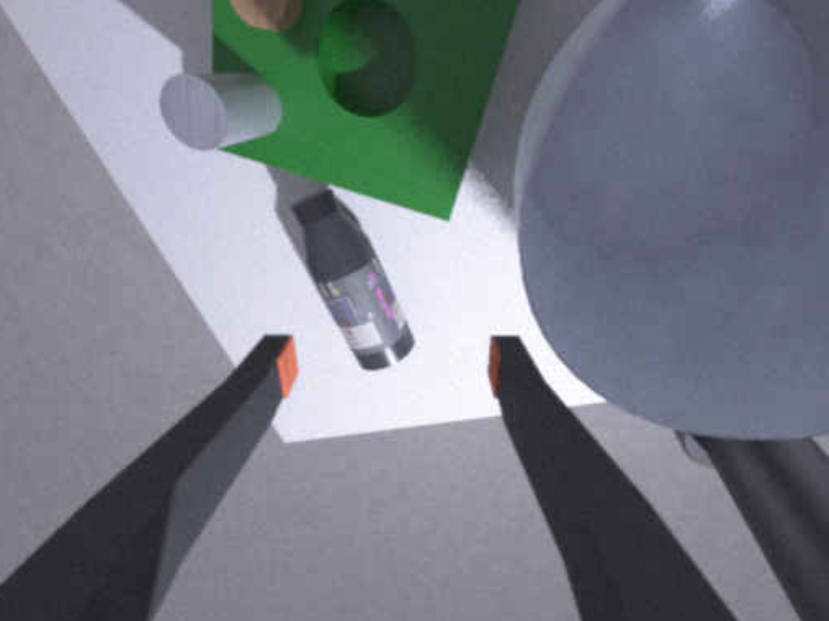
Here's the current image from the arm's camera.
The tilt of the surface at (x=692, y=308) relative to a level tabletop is 84°.
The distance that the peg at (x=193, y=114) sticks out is 0.05 metres.
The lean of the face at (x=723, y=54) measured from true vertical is 90°.
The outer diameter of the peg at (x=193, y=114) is 0.03 metres.
